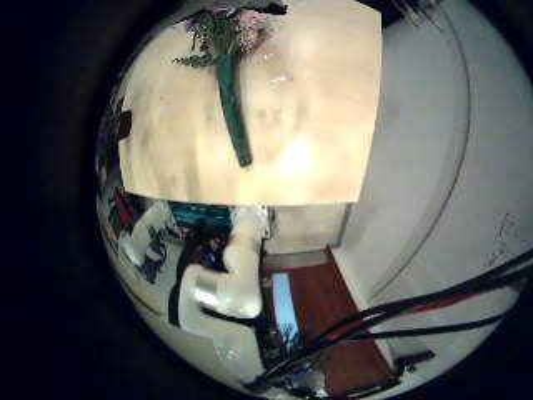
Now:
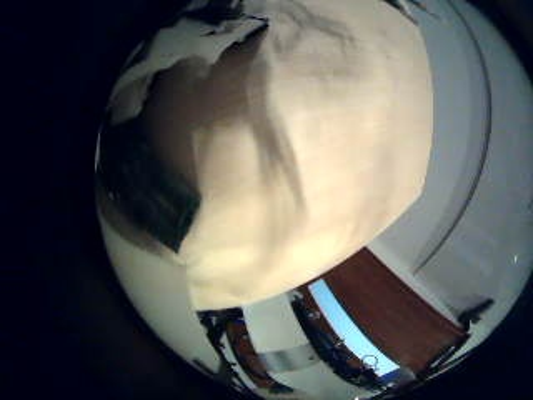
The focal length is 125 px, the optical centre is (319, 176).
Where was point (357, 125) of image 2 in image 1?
[313, 149]
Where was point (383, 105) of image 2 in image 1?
[326, 145]
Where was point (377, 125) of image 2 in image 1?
[321, 151]
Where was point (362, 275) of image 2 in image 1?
[321, 283]
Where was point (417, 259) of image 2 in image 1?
[374, 286]
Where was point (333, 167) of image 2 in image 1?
[303, 157]
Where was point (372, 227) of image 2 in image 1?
[316, 192]
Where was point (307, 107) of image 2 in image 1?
[301, 141]
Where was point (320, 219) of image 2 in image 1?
[295, 171]
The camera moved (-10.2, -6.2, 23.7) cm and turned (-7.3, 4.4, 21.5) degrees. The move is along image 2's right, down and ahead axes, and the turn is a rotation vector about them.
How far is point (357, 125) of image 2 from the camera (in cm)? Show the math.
Same point in image 1: (313, 149)
Lens distortion: small
With the camera's turn undone = (313, 149) rotated by (7.3, -4.4, -21.5) degrees = (290, 138)
Shift in x = 290 - 357 = -67 px
Pixels from centre = 290 - 319 = -29 px
Depth = (focal length * move right - pixels from centre * move ahead) / shift = (125 * (-10.2) - (-29) * 23.7) / (-67) = (-1275 - (-687.3)) / (-67) = -587.7 / (-67) = 8.8 cm
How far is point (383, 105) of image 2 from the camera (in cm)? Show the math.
Same point in image 1: (326, 145)
Lens distortion: too large to triangulate
Depth by eye: about 9.2 cm
